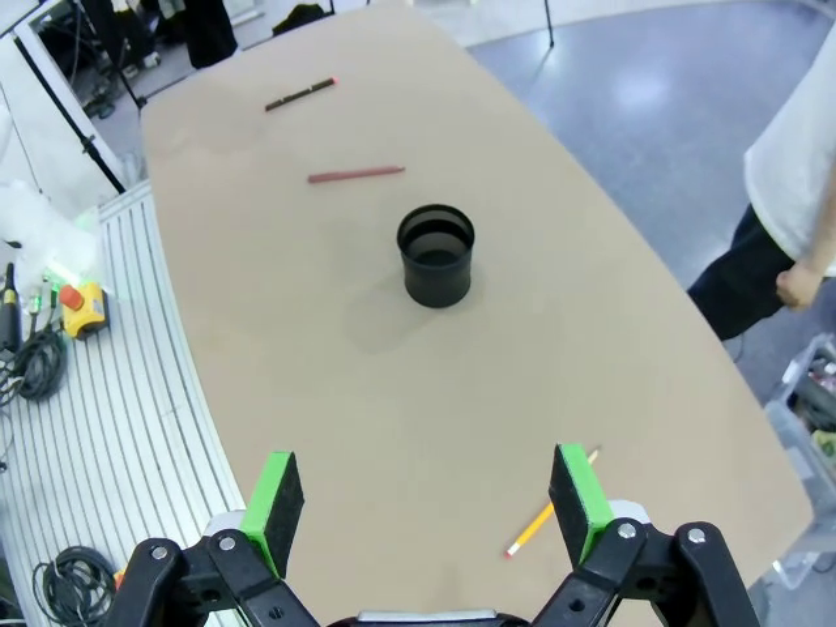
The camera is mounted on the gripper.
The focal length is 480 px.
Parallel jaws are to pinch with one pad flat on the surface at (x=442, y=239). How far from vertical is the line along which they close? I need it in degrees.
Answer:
84
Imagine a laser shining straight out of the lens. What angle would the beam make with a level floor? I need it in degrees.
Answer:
65
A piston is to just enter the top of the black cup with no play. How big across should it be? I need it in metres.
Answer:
0.08
